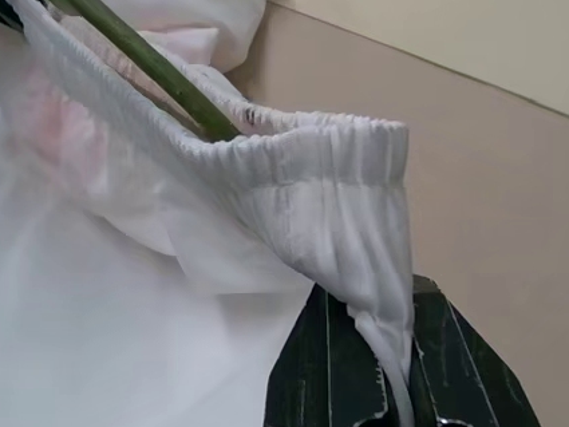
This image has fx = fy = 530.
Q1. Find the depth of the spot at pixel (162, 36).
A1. 258 mm

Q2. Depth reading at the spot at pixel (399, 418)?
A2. 60 mm

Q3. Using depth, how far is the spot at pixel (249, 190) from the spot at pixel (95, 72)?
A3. 59 mm

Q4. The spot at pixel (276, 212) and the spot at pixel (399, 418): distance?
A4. 33 mm

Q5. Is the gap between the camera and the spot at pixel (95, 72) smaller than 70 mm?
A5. nope

